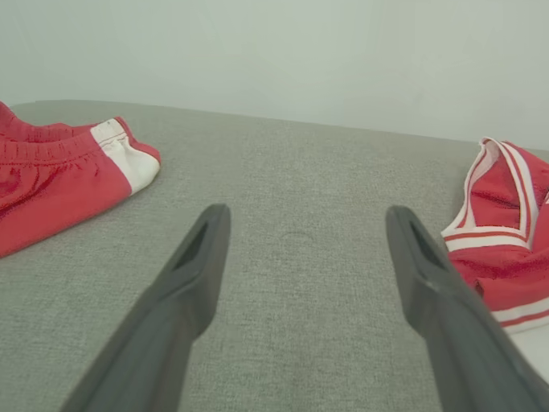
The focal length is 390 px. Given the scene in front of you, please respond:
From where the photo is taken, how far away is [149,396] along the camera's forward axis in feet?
0.21

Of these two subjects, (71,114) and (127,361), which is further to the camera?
(71,114)

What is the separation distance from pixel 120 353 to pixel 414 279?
5.9 cm

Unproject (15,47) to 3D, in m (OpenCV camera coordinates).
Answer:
(-0.407, -0.249, 0.617)

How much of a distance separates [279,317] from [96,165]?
7.32 inches

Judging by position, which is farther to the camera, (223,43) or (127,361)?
(223,43)

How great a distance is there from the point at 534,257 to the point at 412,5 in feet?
1.60

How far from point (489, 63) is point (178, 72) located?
1.658 ft

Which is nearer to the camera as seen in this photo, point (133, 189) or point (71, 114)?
point (133, 189)

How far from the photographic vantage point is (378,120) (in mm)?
664

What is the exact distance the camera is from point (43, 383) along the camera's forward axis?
0.19 m

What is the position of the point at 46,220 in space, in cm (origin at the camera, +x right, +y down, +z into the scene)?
(-15.3, 1.0, 26.4)

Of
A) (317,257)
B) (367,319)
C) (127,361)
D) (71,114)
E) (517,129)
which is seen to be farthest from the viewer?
(517,129)

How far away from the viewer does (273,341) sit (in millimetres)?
213

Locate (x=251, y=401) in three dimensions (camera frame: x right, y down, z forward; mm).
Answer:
(-11, 96, 188)

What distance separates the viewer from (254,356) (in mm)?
206

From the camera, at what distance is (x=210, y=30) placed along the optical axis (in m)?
0.60

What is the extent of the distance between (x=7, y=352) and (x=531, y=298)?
28.8 cm

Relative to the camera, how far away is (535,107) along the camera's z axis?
64.1 cm

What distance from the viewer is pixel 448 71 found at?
61.8 cm

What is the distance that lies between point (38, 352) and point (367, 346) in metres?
0.17

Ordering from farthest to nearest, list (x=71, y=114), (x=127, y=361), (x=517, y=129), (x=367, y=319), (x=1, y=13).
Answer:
(x=517, y=129)
(x=1, y=13)
(x=71, y=114)
(x=367, y=319)
(x=127, y=361)

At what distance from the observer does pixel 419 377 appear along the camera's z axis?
0.655 ft
